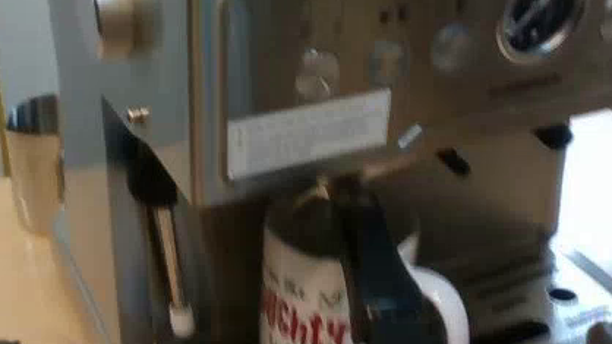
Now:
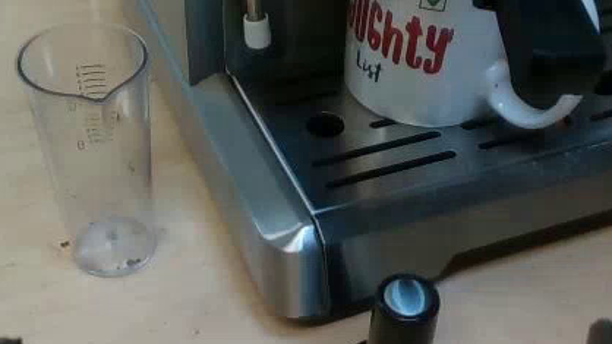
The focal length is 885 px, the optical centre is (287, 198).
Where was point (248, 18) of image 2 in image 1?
[173, 306]
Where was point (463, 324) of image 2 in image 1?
out of view
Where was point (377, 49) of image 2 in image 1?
[286, 335]
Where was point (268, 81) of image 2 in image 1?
out of view
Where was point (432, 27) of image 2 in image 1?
[331, 323]
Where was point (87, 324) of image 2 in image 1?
out of view
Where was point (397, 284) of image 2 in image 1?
out of view
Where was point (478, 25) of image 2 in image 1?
hidden
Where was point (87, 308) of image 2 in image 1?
out of view
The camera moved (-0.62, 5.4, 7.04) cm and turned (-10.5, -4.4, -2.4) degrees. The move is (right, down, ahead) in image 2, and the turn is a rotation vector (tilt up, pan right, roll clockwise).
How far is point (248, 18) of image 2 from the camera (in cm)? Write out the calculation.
Match in image 1: (173, 306)
Lens distortion: small
Corrected for the turn = (173, 306) rotated by (10.5, 4.4, 2.4) degrees = (241, 140)
Shift in y = 140 - 18 = 122 px
Pixels from centre = 140 - 198 = -58 px
Depth = (focal length × move down - pixels from centre × move ahead) / shift = (885 × 5.4 - (-58) × 7.04) / 122 = (4779 - (-408.32)) / 122 = 5187.32 / 122 = 42.5 cm
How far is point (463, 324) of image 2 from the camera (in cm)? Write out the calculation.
Match in image 1: out of view, so can't triangulate
Estimated depth ≈ 40.8 cm
